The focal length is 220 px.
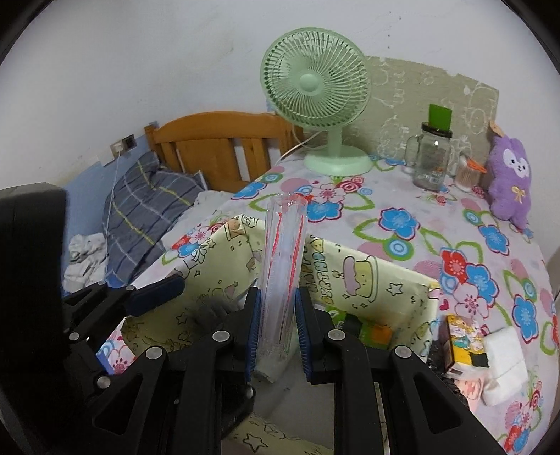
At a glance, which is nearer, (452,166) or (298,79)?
(298,79)

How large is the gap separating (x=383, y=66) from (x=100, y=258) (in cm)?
127.4

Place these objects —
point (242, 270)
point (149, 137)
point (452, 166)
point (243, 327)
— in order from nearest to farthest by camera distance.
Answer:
point (243, 327) → point (242, 270) → point (452, 166) → point (149, 137)

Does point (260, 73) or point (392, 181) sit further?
point (392, 181)

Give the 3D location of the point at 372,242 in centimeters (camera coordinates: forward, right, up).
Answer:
(30.0, 13.5, -2.1)

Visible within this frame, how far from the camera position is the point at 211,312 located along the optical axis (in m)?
0.201

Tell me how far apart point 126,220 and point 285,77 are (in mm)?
842

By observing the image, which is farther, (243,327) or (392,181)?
(392,181)

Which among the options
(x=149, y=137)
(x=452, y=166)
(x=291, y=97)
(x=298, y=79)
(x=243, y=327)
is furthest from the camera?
(x=149, y=137)

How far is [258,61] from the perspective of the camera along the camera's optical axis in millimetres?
540

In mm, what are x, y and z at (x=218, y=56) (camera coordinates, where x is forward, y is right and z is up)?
(583, -216, 615)

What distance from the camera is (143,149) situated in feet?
3.481

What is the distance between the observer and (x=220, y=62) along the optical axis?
23.48 inches

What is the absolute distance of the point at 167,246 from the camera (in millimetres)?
515

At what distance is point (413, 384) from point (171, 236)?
576 millimetres

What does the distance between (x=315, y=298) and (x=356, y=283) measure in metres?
0.055

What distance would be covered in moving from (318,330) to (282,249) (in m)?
0.057

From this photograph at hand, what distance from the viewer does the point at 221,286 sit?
210 mm

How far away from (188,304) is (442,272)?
313 mm

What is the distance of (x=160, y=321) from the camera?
0.494 ft

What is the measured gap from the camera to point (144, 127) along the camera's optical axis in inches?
40.40

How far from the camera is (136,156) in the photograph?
3.395 ft

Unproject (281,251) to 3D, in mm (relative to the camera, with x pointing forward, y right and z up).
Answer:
(127, 1, -14)
